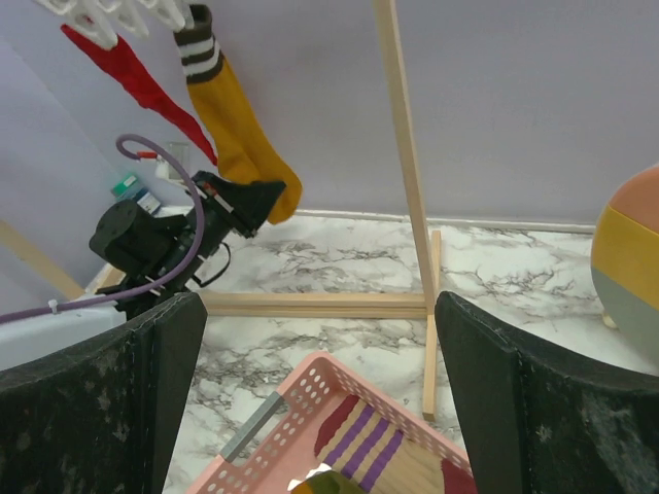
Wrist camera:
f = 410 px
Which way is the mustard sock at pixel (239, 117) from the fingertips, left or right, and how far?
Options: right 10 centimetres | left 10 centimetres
left 10 centimetres

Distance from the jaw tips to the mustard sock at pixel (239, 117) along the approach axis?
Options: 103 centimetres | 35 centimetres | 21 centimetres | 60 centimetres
35 centimetres

